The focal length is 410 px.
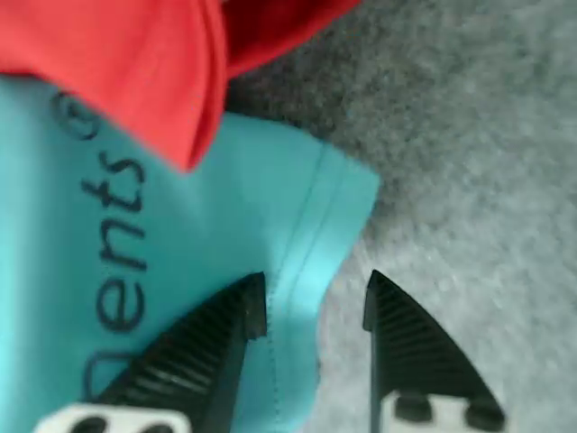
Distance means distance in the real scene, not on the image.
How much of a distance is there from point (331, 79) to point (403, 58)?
0.021m

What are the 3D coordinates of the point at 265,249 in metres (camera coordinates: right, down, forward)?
(-0.006, 0.009, 0.119)

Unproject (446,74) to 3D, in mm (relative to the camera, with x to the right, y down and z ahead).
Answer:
(47, -42, 119)

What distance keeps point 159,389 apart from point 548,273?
131mm

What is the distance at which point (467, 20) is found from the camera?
0.114 metres

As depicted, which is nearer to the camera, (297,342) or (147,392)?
(147,392)

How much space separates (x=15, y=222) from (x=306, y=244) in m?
0.072

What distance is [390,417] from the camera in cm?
7.5

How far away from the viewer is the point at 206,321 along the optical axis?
0.338ft

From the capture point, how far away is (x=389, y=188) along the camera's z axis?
131 mm

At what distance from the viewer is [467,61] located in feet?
0.387

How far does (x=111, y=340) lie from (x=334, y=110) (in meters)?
0.086

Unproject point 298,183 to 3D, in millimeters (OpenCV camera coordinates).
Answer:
(3, -9, 113)

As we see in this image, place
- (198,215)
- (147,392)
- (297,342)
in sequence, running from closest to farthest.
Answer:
(147,392), (198,215), (297,342)

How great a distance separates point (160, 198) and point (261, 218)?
0.028m

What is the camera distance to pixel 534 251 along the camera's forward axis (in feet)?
0.454

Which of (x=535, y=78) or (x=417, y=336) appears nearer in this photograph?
(x=417, y=336)

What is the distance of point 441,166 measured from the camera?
0.422 ft

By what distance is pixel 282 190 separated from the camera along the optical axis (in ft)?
0.371

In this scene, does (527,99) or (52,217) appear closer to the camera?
(52,217)

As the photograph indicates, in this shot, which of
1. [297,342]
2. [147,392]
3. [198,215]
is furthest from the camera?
[297,342]

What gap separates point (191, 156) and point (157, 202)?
0.132 feet

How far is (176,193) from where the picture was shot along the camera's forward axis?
10.4 cm
